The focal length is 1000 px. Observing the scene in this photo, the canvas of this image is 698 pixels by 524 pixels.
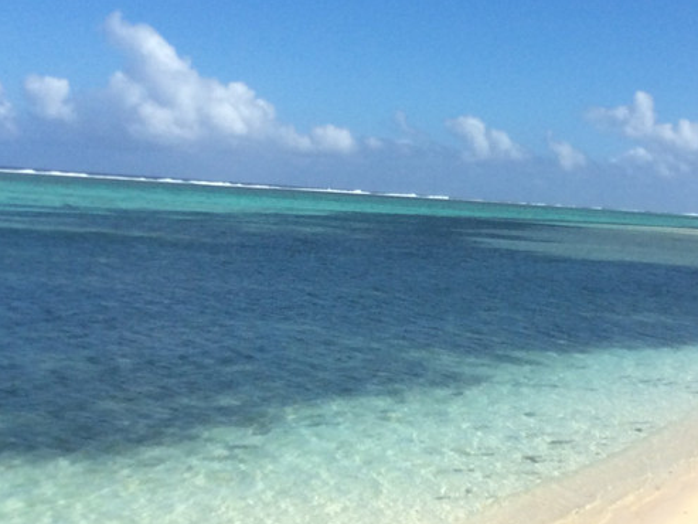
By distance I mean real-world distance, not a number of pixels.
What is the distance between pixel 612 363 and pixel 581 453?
8179 mm

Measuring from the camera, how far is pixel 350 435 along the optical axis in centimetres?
1479

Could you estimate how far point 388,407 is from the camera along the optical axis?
16815mm

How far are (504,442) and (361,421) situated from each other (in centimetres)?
236

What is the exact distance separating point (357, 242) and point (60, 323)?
4452 cm

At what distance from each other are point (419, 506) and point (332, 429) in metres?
3.72

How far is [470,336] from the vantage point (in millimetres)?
25412

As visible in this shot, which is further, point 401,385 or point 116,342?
point 116,342

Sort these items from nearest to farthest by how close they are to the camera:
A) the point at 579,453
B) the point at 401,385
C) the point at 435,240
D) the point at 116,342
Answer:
the point at 579,453 → the point at 401,385 → the point at 116,342 → the point at 435,240

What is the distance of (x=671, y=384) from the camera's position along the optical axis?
63.7 ft

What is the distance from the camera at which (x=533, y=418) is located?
16140 millimetres

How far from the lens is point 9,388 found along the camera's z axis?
17587 mm

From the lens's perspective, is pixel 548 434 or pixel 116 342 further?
pixel 116 342

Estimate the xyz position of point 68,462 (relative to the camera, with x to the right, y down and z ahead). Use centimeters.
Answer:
(-333, 242, 1312)

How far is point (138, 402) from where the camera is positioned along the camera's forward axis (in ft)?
54.7

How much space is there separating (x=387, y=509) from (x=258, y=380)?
783 centimetres

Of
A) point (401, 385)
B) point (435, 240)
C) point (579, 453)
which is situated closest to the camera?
point (579, 453)

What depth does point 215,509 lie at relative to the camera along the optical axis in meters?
11.4

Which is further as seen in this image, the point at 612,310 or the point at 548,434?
the point at 612,310

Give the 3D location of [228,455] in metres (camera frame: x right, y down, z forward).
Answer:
(-1.49, 2.48, 13.53)

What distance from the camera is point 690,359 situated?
891 inches

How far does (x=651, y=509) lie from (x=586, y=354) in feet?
38.6

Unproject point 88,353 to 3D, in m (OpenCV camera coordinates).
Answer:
(-5.06, 1.79, 21.26)
